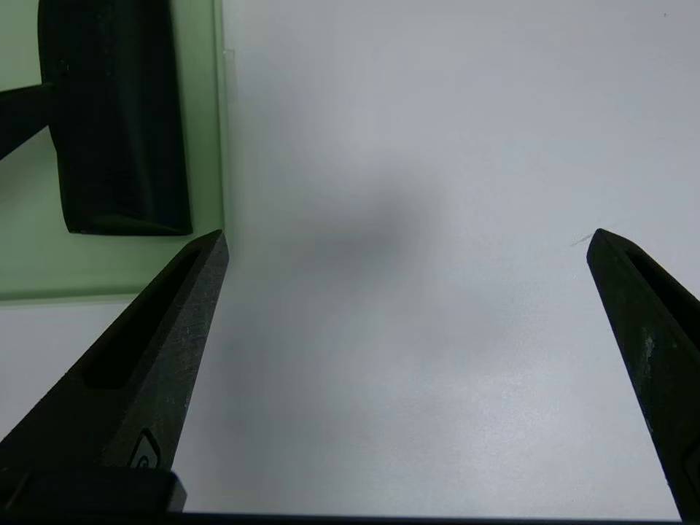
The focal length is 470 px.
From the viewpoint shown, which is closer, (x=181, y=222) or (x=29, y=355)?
(x=181, y=222)

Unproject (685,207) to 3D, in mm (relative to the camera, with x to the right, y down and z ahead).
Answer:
(186, -31, 255)

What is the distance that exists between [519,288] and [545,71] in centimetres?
12.4

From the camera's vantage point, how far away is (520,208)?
26.1 centimetres

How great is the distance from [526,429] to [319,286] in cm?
14.0

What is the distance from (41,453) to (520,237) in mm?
243

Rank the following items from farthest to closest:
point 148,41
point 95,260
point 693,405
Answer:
point 95,260, point 148,41, point 693,405

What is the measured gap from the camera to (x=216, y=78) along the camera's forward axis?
27.3 cm

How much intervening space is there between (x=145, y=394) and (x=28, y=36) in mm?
300

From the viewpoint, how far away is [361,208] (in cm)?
26.7

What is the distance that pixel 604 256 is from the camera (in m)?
0.108

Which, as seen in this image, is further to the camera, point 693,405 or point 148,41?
point 148,41

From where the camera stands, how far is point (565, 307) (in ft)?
0.845

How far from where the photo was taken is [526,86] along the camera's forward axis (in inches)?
10.37

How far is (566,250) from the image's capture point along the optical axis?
0.259 m

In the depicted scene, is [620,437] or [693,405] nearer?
[693,405]

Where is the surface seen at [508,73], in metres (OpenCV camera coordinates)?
(0.090, -0.107, 0.264)

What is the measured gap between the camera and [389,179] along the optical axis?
0.267 metres

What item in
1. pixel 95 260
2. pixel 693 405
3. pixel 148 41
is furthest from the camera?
pixel 95 260

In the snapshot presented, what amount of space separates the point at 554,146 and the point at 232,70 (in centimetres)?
18.8

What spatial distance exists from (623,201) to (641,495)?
0.162 meters

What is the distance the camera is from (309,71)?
27.2 cm

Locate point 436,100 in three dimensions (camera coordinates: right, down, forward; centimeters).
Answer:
(4.9, -9.2, 26.6)
